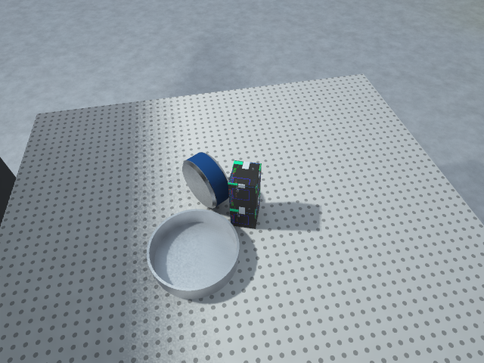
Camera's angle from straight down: 41°
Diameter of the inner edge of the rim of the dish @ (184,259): 4.7 in
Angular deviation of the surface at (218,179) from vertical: 41°
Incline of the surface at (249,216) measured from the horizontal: 90°
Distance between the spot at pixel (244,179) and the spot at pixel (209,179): 2.4 in
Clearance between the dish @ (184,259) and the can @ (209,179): 0.4 in
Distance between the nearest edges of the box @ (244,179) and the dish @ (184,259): 0.3 in
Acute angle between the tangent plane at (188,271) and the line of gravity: 90°
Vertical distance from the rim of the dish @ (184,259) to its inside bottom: 1.1 in
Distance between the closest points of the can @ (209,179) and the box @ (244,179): 0.2 in
